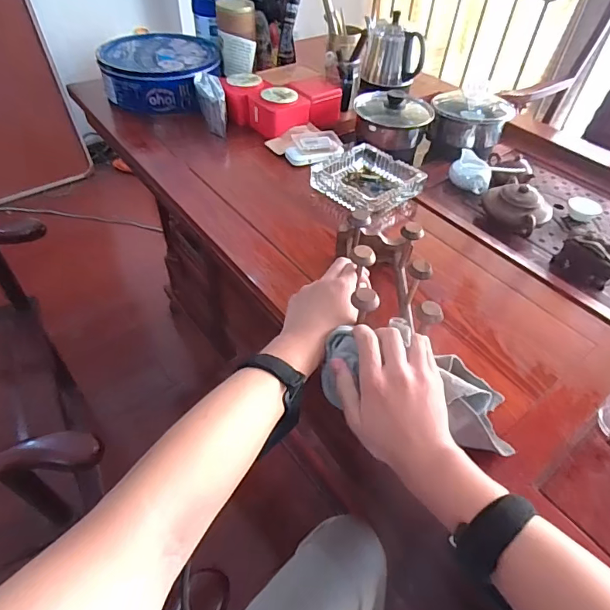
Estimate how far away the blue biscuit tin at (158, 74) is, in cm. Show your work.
Endpoints: (98, 67), (221, 67)
Physical size ≈ 26.2 cm
Size in the image = 221 − 98 = 123 px
Focal length ≈ 430 px
Distance from the camera = focal length × physical size / size in the image = 430 × 26.2 / 123 = 91.6 cm
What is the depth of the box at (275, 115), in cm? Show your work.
Endpoints: (248, 115), (309, 115)
Physical size ≈ 11.9 cm
Size in the image = 309 − 248 = 61 px
Distance from the camera = focal length × physical size / size in the image = 430 × 11.9 / 61 = 83.9 cm
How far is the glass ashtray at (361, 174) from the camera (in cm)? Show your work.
Endpoints: (309, 183), (427, 174)
Physical size ≈ 20.2 cm
Size in the image = √((427 − 309)² + (183 − 174)²) = 118 px
Distance from the camera = focal length × physical size / size in the image = 430 × 20.2 / 118 = 73.6 cm
